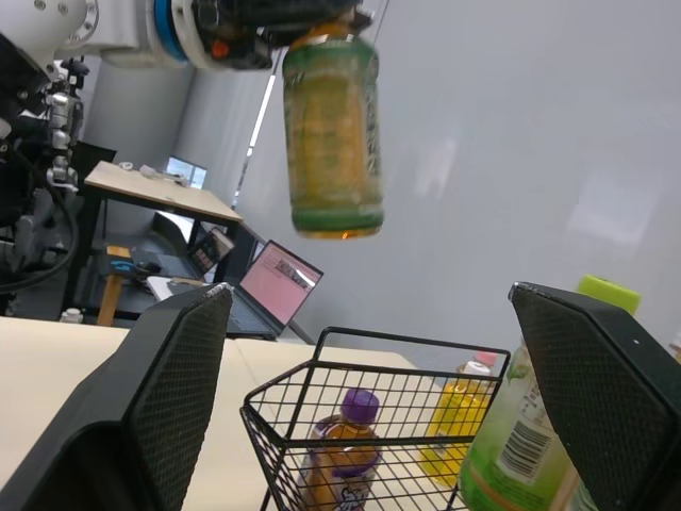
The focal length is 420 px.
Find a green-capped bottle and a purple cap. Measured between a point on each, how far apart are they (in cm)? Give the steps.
Green-capped bottle: at (330, 64), depth ≈ 22.5 cm
Purple cap: at (360, 404), depth ≈ 33.2 cm
Offset across the image ≈ 22.3 cm
Depth offset = 33.2 − 22.5 = 10.7 cm
Total distance = √(offset across the image² + depth offset²) = √(22.3² + 10.7²) = 24.7 cm
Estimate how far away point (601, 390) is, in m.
0.07
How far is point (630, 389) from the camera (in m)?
0.06
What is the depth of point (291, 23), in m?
0.23
